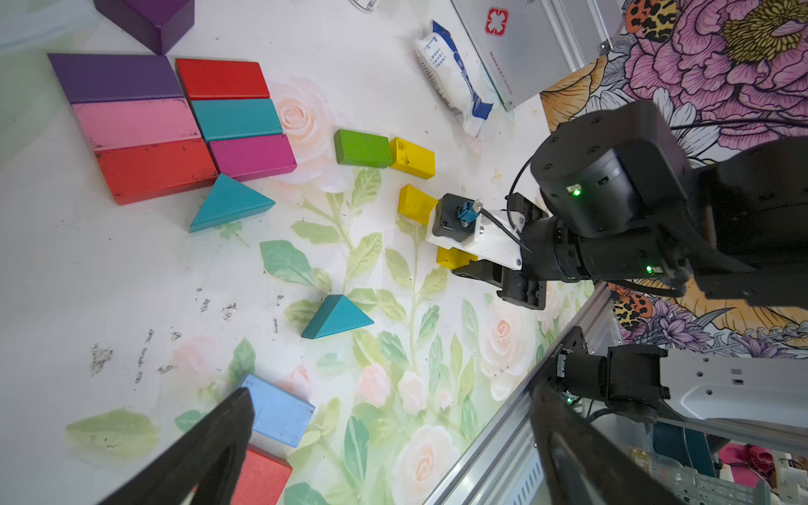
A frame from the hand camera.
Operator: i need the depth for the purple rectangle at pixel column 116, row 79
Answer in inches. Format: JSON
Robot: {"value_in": 7.3}
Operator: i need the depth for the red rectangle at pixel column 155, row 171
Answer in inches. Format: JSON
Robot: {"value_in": 7.5}
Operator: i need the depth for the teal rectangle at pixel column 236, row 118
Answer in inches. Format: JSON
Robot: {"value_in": 8.9}
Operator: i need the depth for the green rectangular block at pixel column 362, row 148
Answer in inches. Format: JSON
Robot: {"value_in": 11.6}
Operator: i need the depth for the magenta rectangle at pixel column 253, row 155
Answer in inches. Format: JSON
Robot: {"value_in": 9.0}
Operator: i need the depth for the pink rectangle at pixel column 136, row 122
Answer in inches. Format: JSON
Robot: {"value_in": 7.4}
